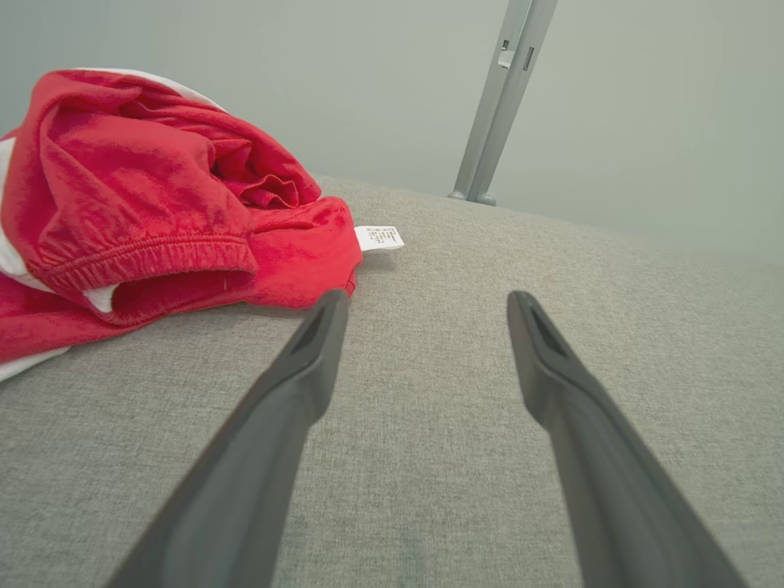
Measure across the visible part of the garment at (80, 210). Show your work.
Physical size ≈ 12.1 cm
Opposite edges: (38, 81), (121, 334)
Size in pixels = √((121 - 38)² + (334 - 81)²) = 266 px
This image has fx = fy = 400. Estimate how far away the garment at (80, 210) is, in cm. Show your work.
Distance from the camera = focal length × physical size / size in pixels = 400 × 12.1 / 266 = 18.2 cm
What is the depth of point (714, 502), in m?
0.20
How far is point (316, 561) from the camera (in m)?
0.15
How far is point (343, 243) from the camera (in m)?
0.27
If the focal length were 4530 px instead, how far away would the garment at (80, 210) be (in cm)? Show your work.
Distance from the camera = focal length × physical size / size in pixels = 4530 × 12.1 / 266 = 206.1 cm
